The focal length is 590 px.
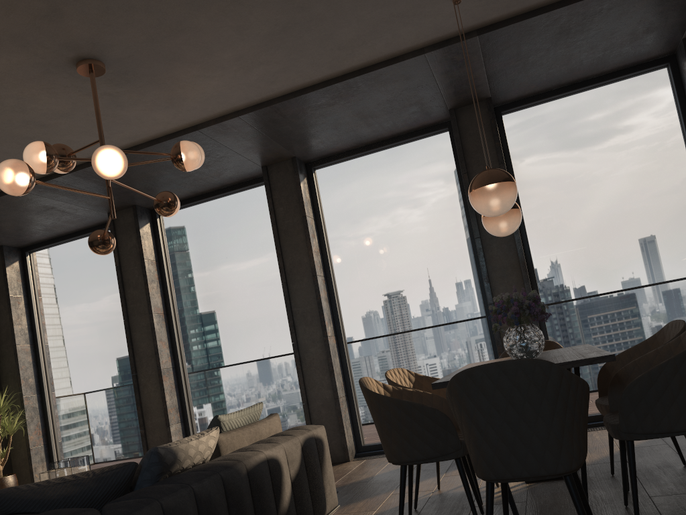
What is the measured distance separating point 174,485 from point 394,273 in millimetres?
3868

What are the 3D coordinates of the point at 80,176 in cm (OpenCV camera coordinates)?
(-238, -73, 545)

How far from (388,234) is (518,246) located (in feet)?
4.23

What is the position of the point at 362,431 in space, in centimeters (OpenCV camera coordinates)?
(19, 172, 573)

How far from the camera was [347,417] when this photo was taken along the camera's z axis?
5.65 m

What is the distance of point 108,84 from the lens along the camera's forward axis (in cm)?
413

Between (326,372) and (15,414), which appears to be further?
(15,414)

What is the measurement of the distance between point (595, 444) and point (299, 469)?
2.45 metres

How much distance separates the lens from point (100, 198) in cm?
612

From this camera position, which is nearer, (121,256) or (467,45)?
(467,45)

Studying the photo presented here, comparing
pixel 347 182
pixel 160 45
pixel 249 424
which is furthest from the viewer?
pixel 347 182

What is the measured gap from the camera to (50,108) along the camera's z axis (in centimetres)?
430

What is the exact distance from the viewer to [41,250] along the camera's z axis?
23.8 ft

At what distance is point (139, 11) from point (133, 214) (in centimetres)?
339

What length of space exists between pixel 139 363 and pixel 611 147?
5126 millimetres

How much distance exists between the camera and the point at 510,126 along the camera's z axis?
5.62 m

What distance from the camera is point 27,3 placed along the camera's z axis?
127 inches

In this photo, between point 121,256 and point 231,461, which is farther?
point 121,256

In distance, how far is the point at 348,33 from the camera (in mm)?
4061

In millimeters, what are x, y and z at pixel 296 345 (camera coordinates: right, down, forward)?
(-452, 855, 5735)

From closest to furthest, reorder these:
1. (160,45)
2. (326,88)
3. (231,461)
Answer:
1. (231,461)
2. (160,45)
3. (326,88)

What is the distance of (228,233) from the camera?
6443 mm

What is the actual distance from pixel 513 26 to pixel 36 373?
20.8ft
